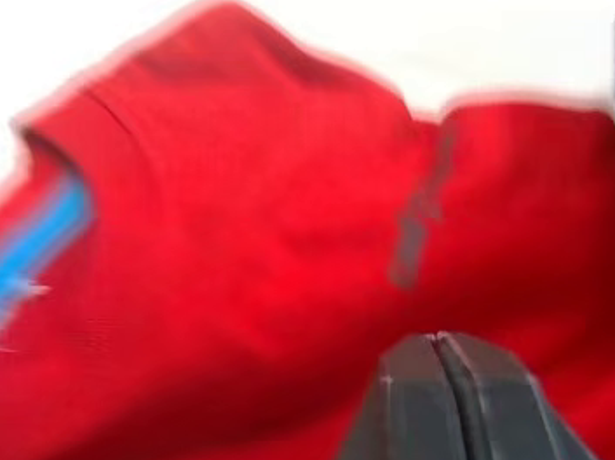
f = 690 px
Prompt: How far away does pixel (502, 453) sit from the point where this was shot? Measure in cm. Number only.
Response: 6.2

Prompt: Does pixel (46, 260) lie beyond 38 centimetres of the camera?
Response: no

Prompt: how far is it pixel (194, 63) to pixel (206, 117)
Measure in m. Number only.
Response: 0.031

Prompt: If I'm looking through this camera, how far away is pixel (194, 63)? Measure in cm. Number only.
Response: 25.0

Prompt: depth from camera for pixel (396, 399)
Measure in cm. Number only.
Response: 6.9

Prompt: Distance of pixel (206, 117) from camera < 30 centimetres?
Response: yes

